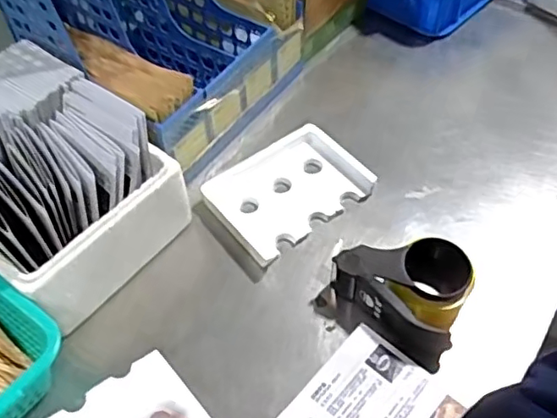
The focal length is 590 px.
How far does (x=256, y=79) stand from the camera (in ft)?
2.977

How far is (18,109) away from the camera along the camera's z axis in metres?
0.680

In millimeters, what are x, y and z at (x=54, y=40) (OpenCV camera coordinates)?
(-273, -206, 720)

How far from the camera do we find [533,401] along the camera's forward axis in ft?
1.016

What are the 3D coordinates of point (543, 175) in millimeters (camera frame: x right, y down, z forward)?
(362, -46, 808)

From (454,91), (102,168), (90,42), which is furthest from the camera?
(454,91)

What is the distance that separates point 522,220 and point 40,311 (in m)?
0.597

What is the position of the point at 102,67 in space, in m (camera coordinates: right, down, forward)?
(-0.226, -0.183, 0.761)

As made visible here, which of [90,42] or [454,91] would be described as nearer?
[90,42]

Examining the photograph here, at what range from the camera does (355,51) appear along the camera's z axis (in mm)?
991

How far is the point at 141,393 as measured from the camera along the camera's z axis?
24.45 inches

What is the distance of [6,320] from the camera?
64.1 centimetres

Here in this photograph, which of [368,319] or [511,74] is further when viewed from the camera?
[511,74]

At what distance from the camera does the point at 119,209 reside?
26.11 inches

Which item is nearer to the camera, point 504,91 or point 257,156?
point 257,156

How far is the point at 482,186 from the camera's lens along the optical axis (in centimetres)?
81.9

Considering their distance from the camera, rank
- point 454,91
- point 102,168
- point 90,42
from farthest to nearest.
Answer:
point 454,91 > point 90,42 > point 102,168

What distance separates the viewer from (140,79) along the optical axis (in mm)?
750

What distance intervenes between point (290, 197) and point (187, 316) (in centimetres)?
22.2

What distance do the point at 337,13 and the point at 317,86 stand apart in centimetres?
18.1

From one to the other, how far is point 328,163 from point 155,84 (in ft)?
0.843

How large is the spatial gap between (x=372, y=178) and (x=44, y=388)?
472mm

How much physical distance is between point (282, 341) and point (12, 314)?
0.295m
